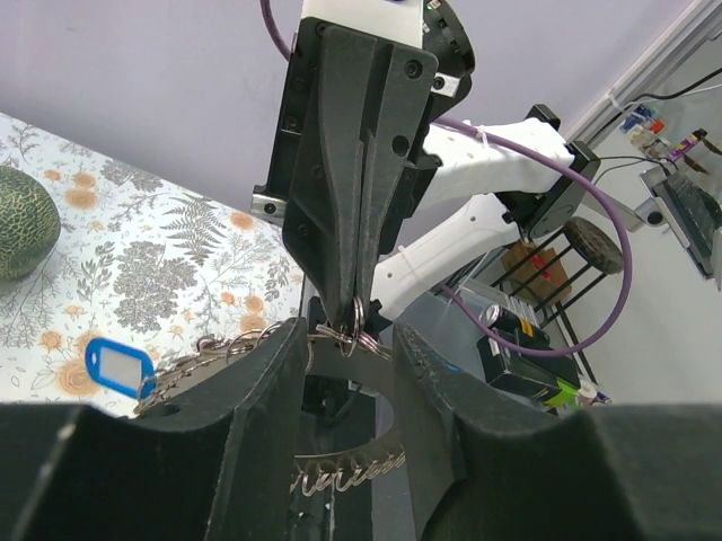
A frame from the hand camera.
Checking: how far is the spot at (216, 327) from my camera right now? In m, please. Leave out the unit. 0.596
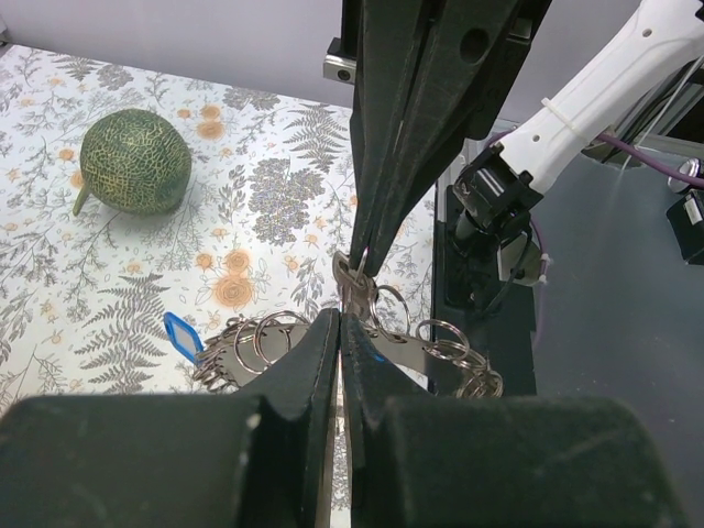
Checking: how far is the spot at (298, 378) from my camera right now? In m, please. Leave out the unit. 0.086
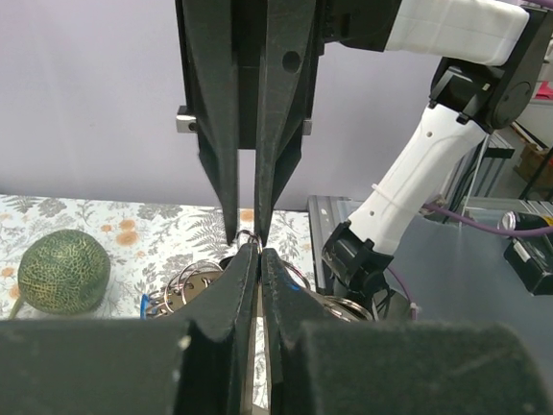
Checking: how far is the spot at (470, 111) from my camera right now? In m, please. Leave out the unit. 0.428
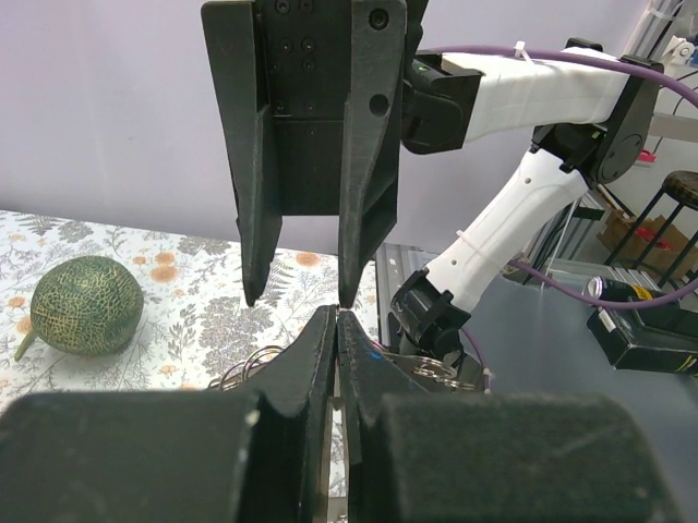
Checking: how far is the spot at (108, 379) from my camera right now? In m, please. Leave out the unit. 0.516
